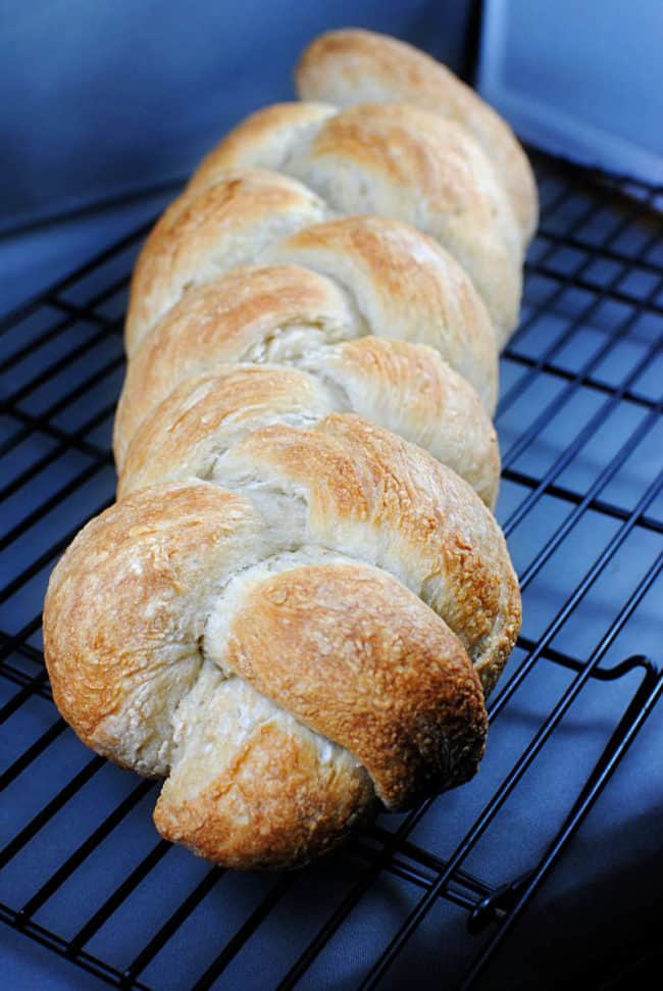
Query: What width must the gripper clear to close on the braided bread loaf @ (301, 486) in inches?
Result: 4.5 inches
